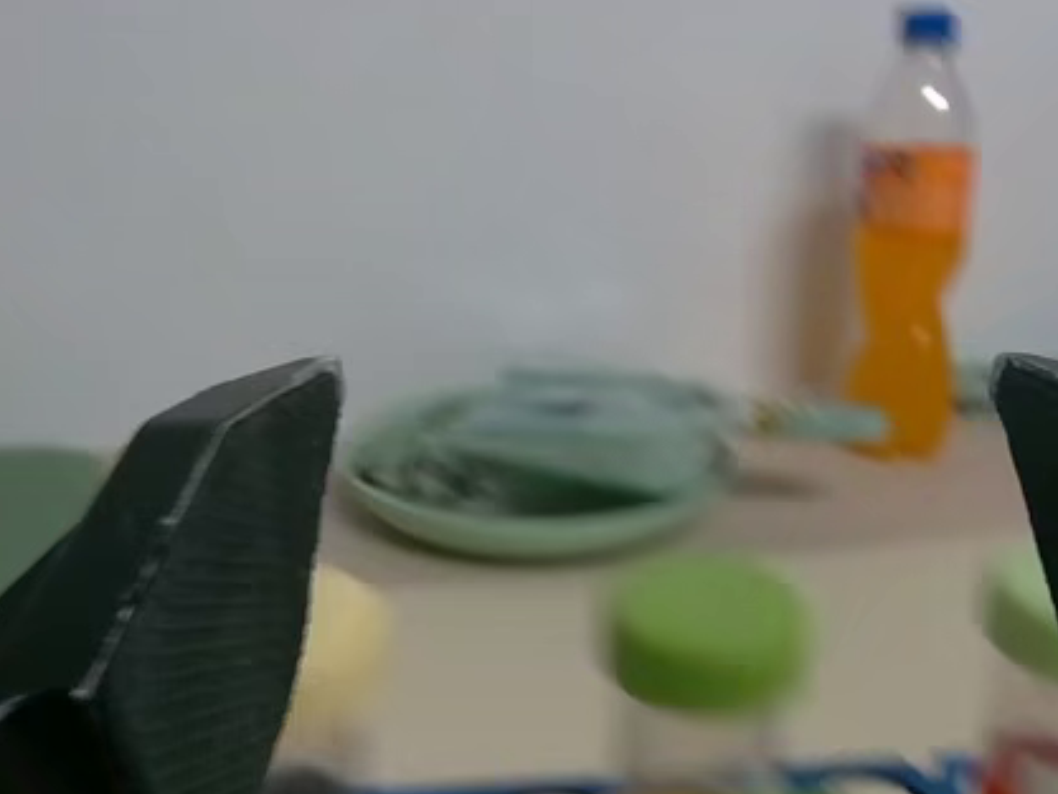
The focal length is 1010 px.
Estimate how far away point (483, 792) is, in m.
0.22
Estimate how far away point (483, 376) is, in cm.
59.9
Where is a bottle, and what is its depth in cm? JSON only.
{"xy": [912, 229], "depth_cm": 55.7}
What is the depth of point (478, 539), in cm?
43.7
